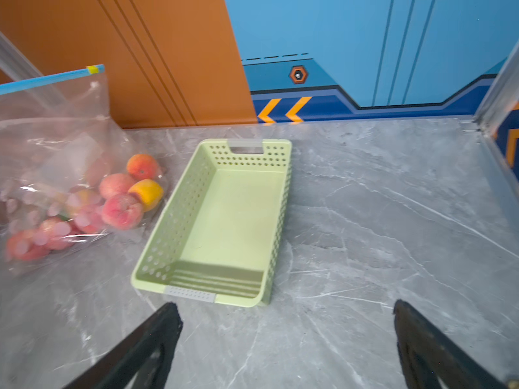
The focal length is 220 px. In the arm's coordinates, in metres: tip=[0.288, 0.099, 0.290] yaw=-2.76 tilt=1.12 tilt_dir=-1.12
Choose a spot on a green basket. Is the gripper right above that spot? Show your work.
Green basket: at (209, 257)
Spot straight below the gripper: (315, 352)
Error right in the picture ~ -0.191 m
Error up in the picture ~ 0.140 m
Picture right, in the arm's axes = (cos(yaw), sin(yaw)) = (cos(-2.76), sin(-2.76)) = (-0.928, -0.372)
Picture up, in the arm's axes = (-sin(yaw), cos(yaw)) = (0.372, -0.928)
Move = error right * picture right + error up * picture up = -0.191 * (-0.928, -0.372) + 0.140 * (0.372, -0.928) = (0.229, -0.059) m
Goal = tip + move = (0.288, 0.099) + (0.229, -0.059) = (0.517, 0.040) m
Distance to move = sqrt(0.229**2 + (-0.059)**2) = 0.236 m
Lined up (within 0.02 m)? 0.236 >= 0.02, so no
